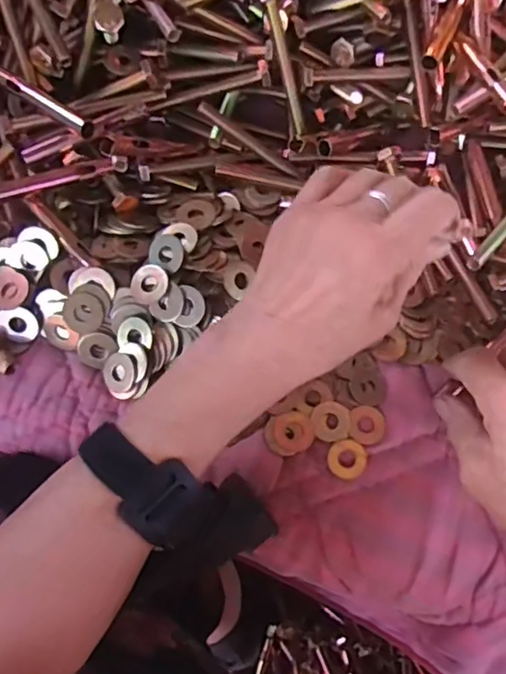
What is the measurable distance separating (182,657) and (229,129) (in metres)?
0.33

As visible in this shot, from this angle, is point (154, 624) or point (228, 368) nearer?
point (228, 368)

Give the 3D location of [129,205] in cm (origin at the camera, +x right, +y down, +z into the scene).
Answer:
(-8.0, -8.5, 39.0)

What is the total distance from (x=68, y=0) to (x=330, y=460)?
0.33 m

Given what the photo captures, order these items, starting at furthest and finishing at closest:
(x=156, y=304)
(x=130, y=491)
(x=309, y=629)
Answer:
(x=309, y=629)
(x=156, y=304)
(x=130, y=491)

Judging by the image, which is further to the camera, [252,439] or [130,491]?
[252,439]

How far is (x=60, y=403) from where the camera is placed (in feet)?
1.17

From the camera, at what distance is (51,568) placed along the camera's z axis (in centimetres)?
24.4

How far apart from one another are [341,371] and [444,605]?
15.2 cm

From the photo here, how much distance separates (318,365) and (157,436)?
0.281ft

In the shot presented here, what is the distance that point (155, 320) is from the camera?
361mm

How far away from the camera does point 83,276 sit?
36.1cm

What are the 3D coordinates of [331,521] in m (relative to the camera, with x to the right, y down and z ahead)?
(0.047, 0.109, 0.332)

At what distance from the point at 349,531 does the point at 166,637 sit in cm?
12.3

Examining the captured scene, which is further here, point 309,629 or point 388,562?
point 309,629

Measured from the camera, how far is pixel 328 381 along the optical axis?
1.196ft

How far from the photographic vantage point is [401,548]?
32.6 centimetres

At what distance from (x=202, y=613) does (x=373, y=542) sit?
270 millimetres

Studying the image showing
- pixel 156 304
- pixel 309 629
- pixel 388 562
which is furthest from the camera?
pixel 309 629

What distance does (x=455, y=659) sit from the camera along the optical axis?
0.34 meters

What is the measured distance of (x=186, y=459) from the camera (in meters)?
0.27

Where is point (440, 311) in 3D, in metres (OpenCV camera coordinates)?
(0.130, -0.017, 0.397)

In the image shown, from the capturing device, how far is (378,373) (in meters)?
0.37
